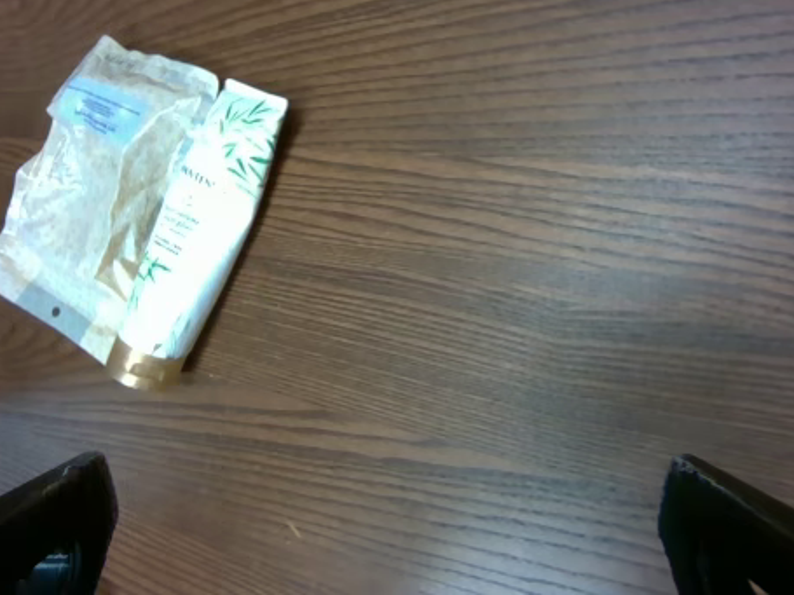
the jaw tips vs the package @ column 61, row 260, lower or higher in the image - lower
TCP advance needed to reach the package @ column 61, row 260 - 316mm
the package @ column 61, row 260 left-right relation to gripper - left
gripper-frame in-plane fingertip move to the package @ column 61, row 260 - left: 244mm / down: 92mm
